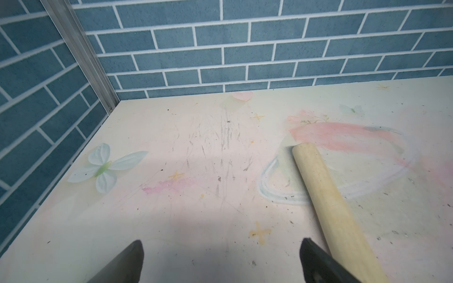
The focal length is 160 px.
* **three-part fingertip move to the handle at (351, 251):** Right 11.8 centimetres, down 5.2 centimetres, forward 2.7 centimetres.
